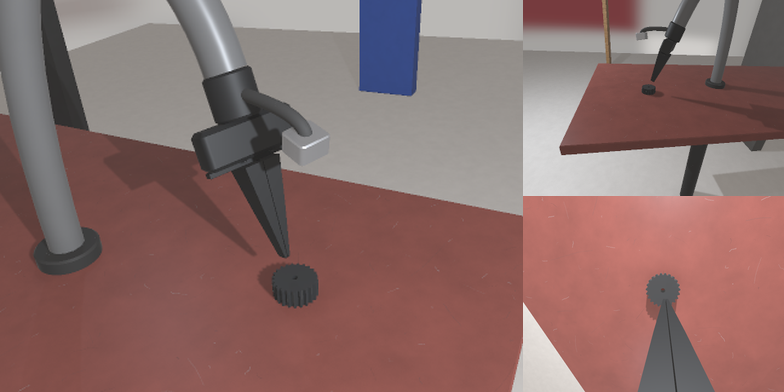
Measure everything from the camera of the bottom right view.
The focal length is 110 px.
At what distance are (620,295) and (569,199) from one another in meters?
0.18

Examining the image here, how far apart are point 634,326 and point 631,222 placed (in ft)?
0.61

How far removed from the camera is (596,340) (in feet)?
0.77

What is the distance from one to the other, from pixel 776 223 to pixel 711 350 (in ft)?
0.76

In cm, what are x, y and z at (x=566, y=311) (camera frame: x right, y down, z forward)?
(-17.7, 3.6, 22.5)

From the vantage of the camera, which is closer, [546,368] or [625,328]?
[625,328]

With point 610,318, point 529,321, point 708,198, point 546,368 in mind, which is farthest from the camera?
point 546,368

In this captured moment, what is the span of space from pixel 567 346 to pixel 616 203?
0.30m

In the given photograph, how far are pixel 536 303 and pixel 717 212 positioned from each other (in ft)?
1.22

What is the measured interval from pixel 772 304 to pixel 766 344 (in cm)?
7.8

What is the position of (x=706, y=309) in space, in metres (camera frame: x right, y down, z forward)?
(0.096, 0.029, 0.199)

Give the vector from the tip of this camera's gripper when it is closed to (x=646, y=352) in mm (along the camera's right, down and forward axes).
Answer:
(-30, 110, 77)

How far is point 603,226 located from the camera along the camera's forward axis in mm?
183

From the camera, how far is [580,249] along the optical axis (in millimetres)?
195

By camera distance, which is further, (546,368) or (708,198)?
(546,368)

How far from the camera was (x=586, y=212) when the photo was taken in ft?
0.59

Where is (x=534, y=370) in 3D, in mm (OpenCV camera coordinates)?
(-1559, 997, 1438)

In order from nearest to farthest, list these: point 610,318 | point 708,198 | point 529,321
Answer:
point 708,198 < point 610,318 < point 529,321

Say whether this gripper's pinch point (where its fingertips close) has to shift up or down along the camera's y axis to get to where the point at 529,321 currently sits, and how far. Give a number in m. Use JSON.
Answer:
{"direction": "down", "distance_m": 0.304}

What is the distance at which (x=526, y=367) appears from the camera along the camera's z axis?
1441 mm

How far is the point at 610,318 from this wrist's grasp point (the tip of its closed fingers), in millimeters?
127

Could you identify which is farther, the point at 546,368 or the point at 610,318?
the point at 546,368

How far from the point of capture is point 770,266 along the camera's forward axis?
0.576ft

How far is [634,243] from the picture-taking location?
18.5 cm

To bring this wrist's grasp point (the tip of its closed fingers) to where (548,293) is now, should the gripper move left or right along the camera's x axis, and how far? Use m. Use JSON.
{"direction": "left", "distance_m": 0.226}

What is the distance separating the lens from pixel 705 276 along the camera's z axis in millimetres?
187

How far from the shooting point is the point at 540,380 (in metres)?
1.47
